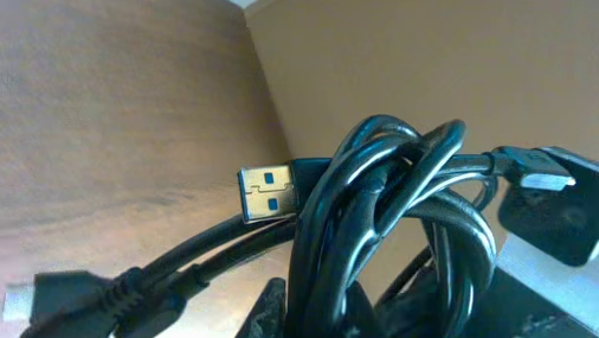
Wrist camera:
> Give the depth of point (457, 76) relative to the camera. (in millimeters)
Estimated at 770 mm.
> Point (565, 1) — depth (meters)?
Point (565, 1) sits about 0.686 m away.
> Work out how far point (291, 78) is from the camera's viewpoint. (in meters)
The camera is 0.914 m from point (291, 78).
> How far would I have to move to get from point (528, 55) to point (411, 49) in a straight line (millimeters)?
roughly 227 mm
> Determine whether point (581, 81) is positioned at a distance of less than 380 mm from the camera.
no
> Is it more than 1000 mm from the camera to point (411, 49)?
no
